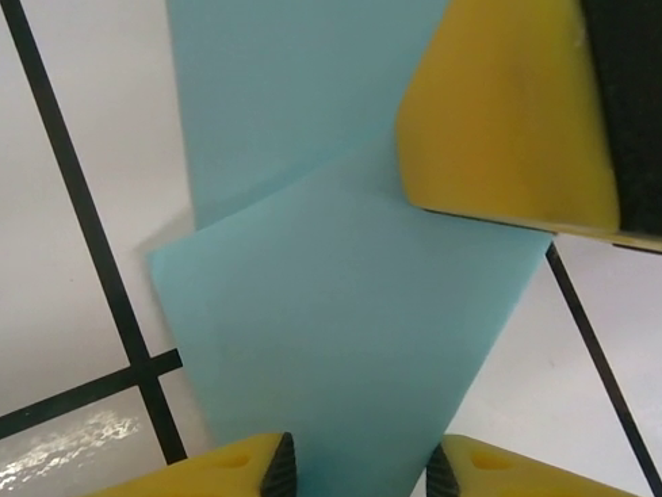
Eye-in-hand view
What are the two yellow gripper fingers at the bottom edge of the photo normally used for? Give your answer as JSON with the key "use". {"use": "grasping and holding objects"}
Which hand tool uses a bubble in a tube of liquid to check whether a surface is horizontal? A spirit level
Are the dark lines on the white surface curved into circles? No, the dark lines are straight.
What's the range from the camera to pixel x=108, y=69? 12.0 centimetres
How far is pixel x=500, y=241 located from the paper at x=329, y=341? 4.8 centimetres
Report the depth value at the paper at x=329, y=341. 11.3 centimetres
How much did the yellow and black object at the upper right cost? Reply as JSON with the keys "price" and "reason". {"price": null, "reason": "The photo can't show what the object cost."}
